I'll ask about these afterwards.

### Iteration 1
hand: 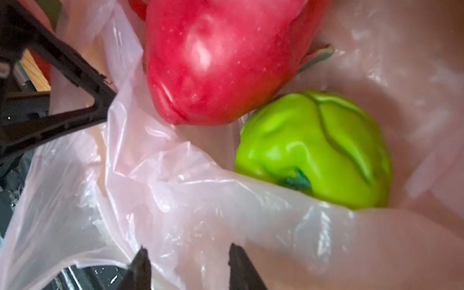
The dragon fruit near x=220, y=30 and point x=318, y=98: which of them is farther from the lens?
point x=318, y=98
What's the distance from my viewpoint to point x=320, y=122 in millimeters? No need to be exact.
100 mm
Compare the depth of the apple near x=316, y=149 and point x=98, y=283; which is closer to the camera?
the apple near x=316, y=149

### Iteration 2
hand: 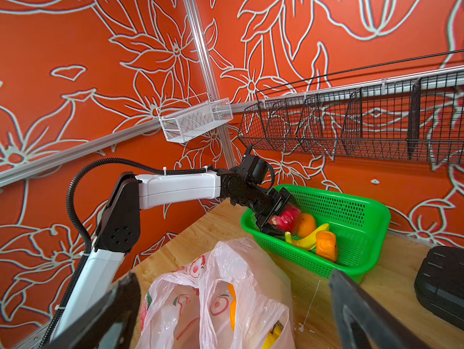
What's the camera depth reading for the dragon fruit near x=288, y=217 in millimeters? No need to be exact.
570 mm
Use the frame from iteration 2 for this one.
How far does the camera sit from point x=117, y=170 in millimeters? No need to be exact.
705 mm

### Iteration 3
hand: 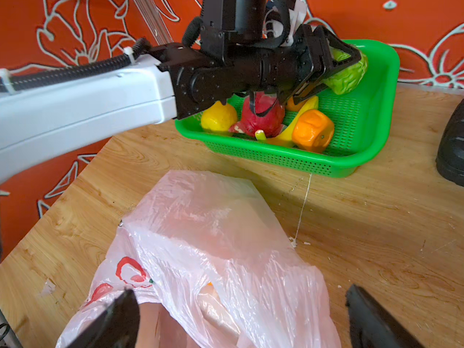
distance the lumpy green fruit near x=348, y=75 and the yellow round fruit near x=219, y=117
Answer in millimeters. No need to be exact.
241 mm
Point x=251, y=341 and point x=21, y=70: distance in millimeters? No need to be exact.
664 mm

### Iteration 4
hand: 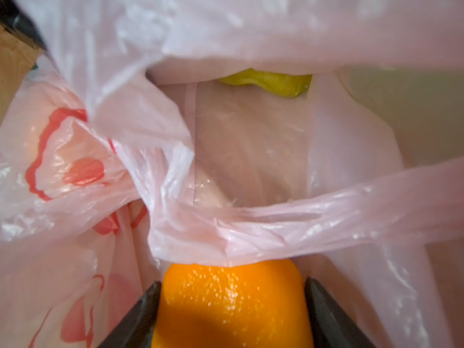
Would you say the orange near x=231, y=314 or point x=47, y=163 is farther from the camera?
point x=47, y=163
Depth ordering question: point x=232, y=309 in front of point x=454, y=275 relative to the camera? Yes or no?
yes

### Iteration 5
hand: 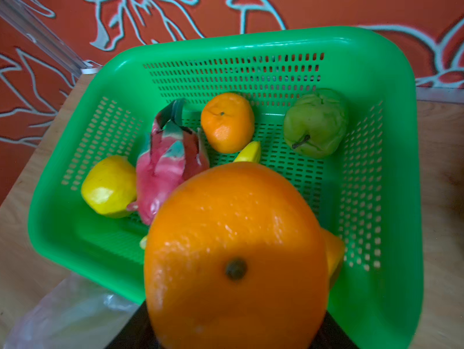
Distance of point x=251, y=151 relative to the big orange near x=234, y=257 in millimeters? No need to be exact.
171 mm
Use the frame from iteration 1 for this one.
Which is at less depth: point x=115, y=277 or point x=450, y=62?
point x=450, y=62
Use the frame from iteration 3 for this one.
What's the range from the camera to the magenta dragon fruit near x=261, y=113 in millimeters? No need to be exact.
424 mm
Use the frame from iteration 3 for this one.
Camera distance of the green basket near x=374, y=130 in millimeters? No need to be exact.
343 mm
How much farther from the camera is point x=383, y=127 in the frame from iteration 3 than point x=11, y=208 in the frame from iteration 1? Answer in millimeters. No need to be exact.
111 mm
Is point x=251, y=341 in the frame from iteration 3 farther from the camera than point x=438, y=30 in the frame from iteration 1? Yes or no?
yes
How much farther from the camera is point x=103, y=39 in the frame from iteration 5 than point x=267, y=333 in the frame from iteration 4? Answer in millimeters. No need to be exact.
319 mm
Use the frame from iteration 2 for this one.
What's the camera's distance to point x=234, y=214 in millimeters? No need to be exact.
857 mm
